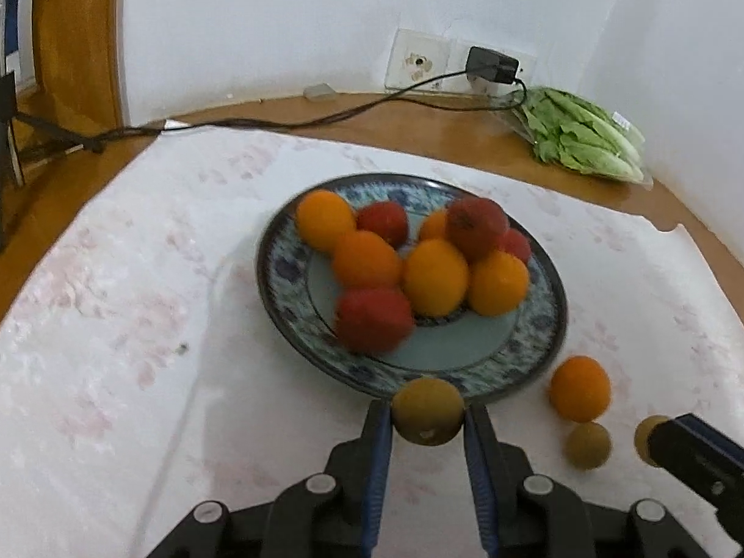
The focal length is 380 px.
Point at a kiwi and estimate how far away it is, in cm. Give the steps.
Location: (427, 408)
Edges: (391, 411), (463, 411)
Apparent size = 463 - 391 = 72 px
True size ≈ 2.3 cm
Distance from the camera = focal length * true size / apparent size = 380 * 2.3 / 72 = 12.1 cm
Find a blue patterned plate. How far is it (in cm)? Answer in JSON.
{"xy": [488, 358], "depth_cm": 18.8}
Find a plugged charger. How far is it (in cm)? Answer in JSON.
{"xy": [485, 63], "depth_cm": 42.2}
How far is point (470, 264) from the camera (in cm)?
19.0
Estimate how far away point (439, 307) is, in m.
0.181
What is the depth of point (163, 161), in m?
0.241
